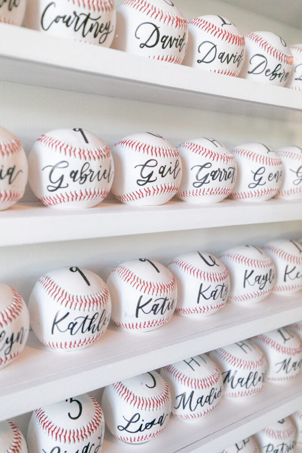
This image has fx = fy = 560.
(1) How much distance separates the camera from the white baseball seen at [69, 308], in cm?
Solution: 48.2 cm
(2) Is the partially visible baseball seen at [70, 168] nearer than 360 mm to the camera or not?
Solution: no
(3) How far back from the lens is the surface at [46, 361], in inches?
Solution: 19.3 in
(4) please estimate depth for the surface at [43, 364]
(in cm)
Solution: 48.4 cm
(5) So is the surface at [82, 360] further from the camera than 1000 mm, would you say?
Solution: no
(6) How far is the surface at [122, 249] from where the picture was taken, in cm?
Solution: 62.4 cm
